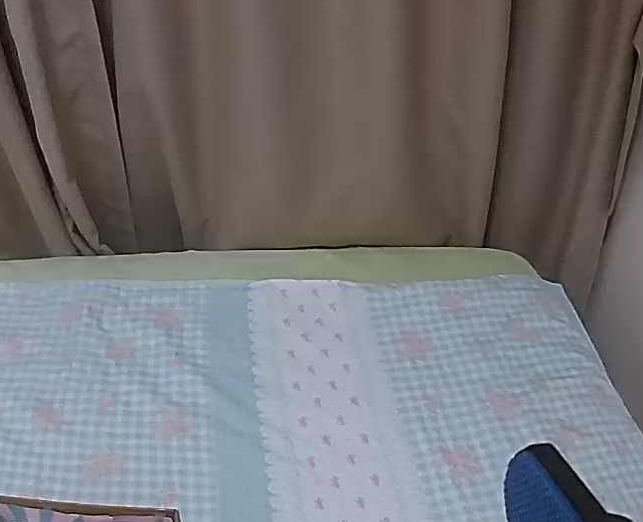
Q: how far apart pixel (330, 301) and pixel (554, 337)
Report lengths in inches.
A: About 13.1in.
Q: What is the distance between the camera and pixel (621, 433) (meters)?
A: Somewhere near 0.705m.
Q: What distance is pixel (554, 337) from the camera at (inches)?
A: It's roughly 33.2in from the lens.
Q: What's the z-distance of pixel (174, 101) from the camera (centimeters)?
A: About 88.9cm.
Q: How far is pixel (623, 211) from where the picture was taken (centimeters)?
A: It's roughly 95.8cm from the lens.
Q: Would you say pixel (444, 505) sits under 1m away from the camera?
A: yes
